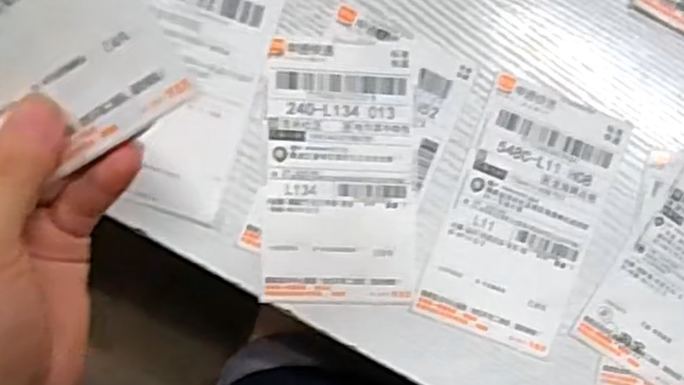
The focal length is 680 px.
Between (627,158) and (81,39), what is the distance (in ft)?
0.798

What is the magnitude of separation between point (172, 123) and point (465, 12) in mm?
152

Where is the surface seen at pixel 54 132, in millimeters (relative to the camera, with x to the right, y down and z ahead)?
(-90, -17, 257)

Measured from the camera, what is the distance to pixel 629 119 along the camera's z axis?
1.101ft

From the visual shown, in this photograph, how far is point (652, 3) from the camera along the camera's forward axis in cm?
33.6

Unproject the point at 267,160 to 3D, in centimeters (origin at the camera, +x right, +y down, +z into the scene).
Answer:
(-3.2, -1.4, 35.5)

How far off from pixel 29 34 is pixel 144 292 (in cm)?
79.1

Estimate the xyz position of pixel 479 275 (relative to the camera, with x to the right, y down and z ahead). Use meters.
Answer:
(0.071, 0.042, 0.339)

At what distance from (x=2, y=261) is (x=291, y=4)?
18.3cm

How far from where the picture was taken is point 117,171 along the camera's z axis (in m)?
0.262

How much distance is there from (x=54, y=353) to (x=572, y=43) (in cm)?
26.8

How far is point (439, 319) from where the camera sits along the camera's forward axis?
0.339 meters

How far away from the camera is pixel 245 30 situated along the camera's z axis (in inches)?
14.21

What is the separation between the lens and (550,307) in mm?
333

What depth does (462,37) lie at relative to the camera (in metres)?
0.348

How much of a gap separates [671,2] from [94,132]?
0.272 metres

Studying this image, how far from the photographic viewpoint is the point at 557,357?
1.084 ft

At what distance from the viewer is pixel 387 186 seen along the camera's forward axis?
34.7 centimetres
